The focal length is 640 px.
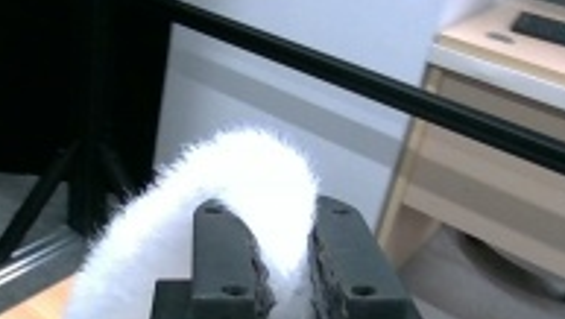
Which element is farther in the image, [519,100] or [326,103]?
[326,103]

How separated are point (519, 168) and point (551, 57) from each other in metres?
0.231

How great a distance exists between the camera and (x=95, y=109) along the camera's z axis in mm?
1552

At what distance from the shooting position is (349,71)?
1.157 metres

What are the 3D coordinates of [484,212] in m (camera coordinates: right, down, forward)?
(0.446, 0.120, 1.465)

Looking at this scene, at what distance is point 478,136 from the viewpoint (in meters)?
1.065

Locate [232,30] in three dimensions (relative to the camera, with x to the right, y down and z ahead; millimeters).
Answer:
(-102, -254, 1282)

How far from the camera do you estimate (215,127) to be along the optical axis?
1781 mm

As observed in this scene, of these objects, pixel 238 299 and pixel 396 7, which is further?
pixel 396 7

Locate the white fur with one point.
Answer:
(244, 185)

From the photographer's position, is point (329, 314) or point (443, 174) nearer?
point (329, 314)

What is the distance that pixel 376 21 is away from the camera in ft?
4.660

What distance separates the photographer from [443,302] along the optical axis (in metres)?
1.765

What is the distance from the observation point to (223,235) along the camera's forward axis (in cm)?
9.7

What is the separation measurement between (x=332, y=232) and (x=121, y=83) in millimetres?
1537

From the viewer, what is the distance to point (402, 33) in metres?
1.398

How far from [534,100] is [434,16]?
0.847 ft

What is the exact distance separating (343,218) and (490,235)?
144.7cm
